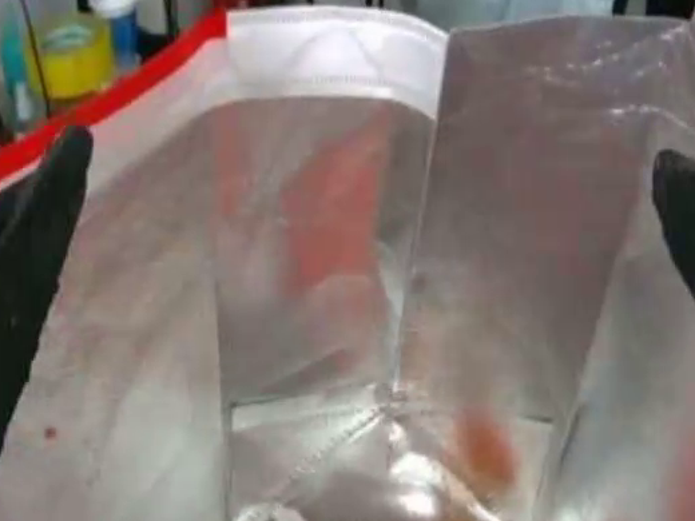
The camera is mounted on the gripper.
### What's the distance from my viewpoint to pixel column 455, row 198?
A: 80.8 inches
B: 42.9 inches
C: 12.1 inches
D: 22.8 inches
C: 12.1 inches

### Please tell me the depth of pixel column 402, row 281 as seen from the camera.
A: 13.3 inches
B: 2.8 inches
C: 1.3 inches
D: 6.1 inches
A: 13.3 inches

### Between pixel column 278, row 255 and pixel column 306, row 518, what's closest to the camera?
A: pixel column 278, row 255
B: pixel column 306, row 518
A: pixel column 278, row 255

### Is pixel column 532, row 426 nearer to the point the photo was taken from than pixel column 630, row 139?
A: Yes
B: No
B: No

### Between pixel column 402, row 281 and pixel column 306, row 518, how far is it?
A: 2.8 inches
B: 5.6 inches
B: 5.6 inches

### How far is pixel column 572, row 91 located from pixel column 630, row 139?
A: 0.3 inches
B: 1.4 inches
C: 0.7 inches
B: 1.4 inches

### Please tell me the depth of pixel column 572, row 91 as seen from the camera.
A: 7.0 inches
B: 11.1 inches
B: 11.1 inches

